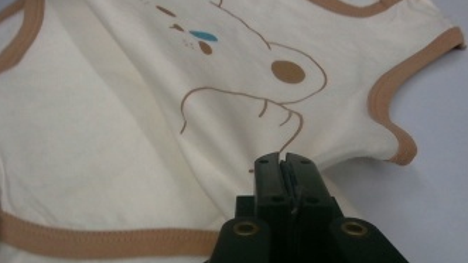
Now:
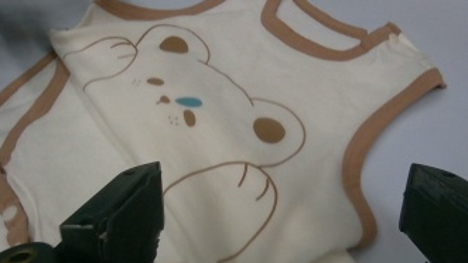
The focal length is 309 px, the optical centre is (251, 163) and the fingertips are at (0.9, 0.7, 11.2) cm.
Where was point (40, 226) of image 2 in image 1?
[7, 185]
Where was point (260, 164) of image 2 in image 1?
[281, 102]
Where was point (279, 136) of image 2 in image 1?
[298, 78]
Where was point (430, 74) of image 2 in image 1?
[452, 32]
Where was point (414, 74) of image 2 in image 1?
[435, 33]
